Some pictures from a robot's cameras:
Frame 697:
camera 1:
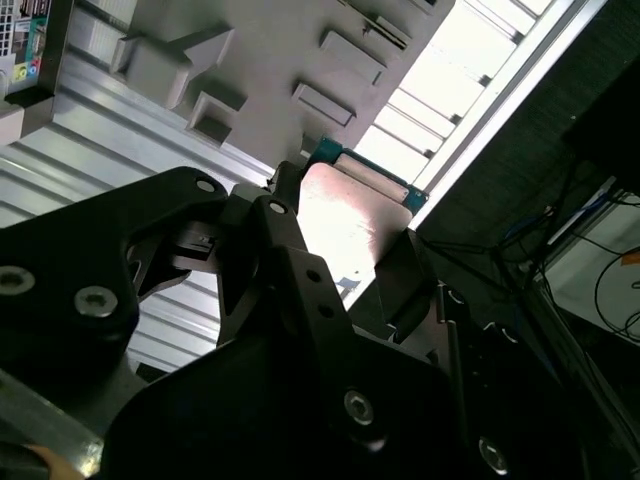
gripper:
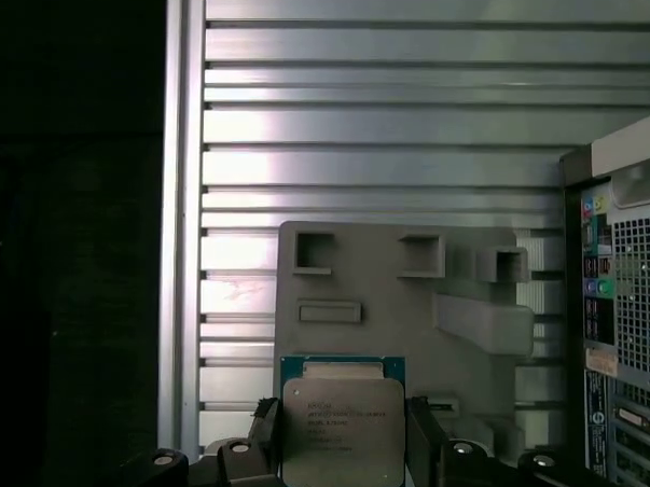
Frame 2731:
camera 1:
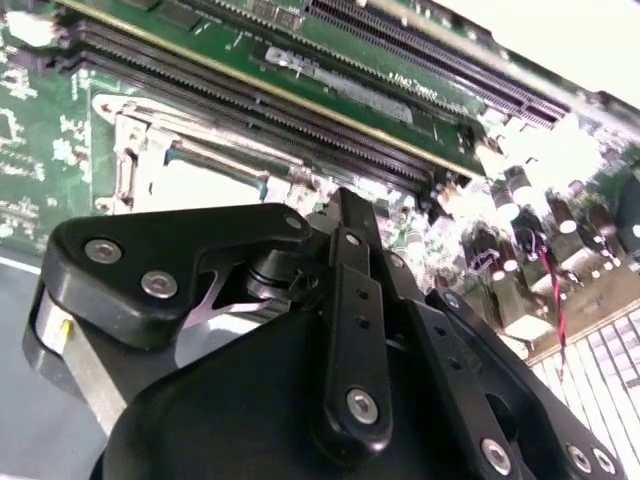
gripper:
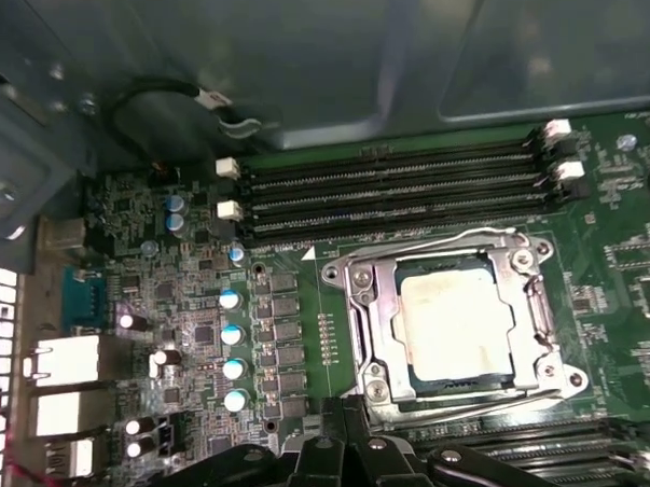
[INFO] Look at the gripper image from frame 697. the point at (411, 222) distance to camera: 399 millimeters.
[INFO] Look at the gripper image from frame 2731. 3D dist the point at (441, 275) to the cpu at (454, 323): 21 millimeters.
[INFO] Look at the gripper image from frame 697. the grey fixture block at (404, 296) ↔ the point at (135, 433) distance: 1111 millimeters.
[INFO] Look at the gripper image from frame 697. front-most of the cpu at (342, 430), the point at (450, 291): The cpu at (342, 430).
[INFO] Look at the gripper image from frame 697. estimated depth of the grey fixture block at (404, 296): 387 millimeters.
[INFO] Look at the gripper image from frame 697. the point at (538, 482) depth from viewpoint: 102 millimeters.
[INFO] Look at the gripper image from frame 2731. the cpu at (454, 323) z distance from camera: 176 millimeters.
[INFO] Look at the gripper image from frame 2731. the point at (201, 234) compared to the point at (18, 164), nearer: The point at (18, 164).
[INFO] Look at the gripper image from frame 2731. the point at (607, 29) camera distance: 155 millimeters.
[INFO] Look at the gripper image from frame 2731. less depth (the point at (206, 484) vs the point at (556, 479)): The point at (206, 484).
